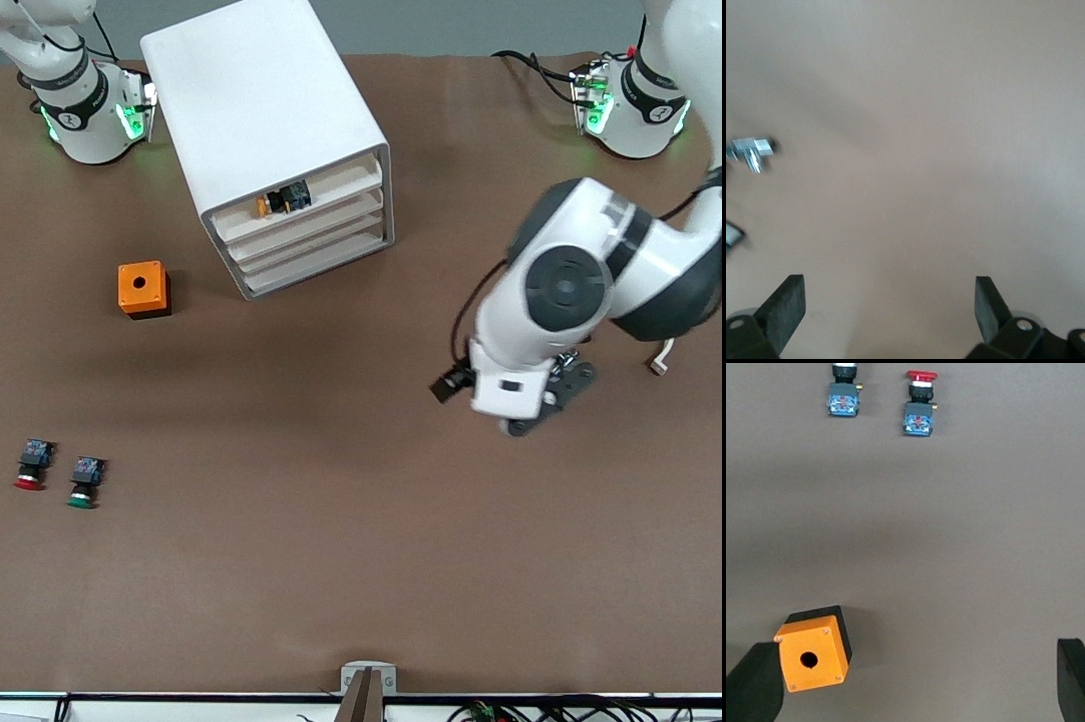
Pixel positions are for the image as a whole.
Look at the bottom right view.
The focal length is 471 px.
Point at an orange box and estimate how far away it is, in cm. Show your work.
Location: (812, 648)
Edge pixels: (806, 618), (820, 687)
Size in pixels = sqrt((820 - 806)^2 + (687 - 618)^2) = 70 px
Real size ≈ 8.7 cm
Depth = focal length * real size / size in pixels = 471 * 8.7 / 70 = 58.5 cm
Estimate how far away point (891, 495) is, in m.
0.615
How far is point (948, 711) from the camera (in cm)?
67.0
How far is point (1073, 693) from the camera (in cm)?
12.9
